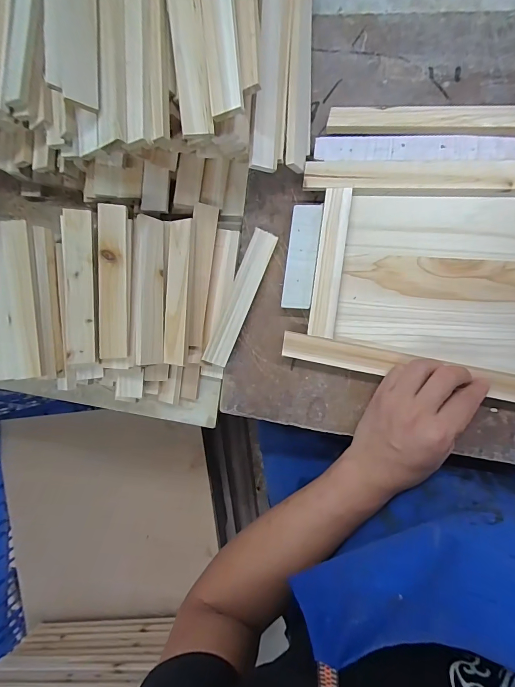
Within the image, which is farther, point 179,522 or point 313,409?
point 179,522

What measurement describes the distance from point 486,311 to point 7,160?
1.865 feet

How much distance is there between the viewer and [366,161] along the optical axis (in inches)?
14.23

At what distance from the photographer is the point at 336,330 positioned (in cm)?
37.4

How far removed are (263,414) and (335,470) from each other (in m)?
0.098

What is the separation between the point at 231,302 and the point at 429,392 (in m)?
0.219

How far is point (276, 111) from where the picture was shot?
13.40 inches

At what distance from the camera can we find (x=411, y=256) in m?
0.363

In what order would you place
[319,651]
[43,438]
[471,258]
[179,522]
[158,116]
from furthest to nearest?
[179,522] → [43,438] → [471,258] → [158,116] → [319,651]

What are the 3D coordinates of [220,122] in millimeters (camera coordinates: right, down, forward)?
(-33, -199, 315)

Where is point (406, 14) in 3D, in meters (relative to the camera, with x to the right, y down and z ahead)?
(0.155, -0.342, 0.364)

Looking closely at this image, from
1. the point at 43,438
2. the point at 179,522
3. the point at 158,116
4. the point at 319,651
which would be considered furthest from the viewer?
the point at 179,522

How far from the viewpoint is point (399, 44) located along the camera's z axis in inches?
14.43

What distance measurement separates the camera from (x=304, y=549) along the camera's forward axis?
1.153 ft

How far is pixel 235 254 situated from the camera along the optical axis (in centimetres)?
39.8

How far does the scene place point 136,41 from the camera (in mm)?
304

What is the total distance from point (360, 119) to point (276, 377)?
28.7 centimetres

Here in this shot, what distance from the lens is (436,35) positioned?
36.0cm

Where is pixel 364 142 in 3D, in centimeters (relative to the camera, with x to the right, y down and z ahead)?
(11.1, -20.8, 36.2)

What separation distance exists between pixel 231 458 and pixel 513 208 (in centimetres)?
84.5

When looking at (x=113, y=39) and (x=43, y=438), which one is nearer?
(x=113, y=39)

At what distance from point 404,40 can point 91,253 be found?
39.3cm

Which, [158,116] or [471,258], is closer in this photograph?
[158,116]
